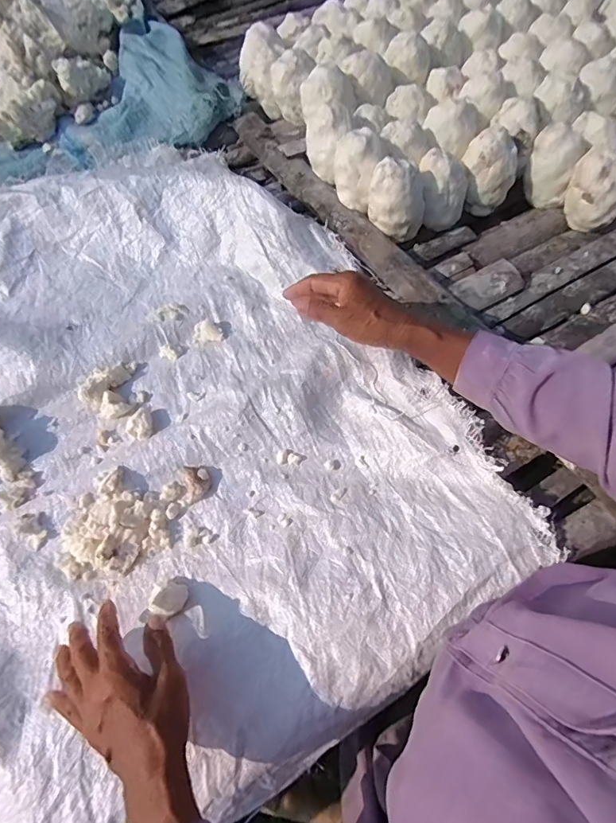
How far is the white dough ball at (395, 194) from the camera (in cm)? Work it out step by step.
Edges: (395, 158), (396, 241)
Real size ≈ 12.1 cm
Size in the image = √((396 - 395)² + (241 - 158)²) = 83 px
Focal length ≈ 450 px
Distance from the camera = focal length · real size / size in the image = 450 · 12.1 / 83 = 65.6 cm
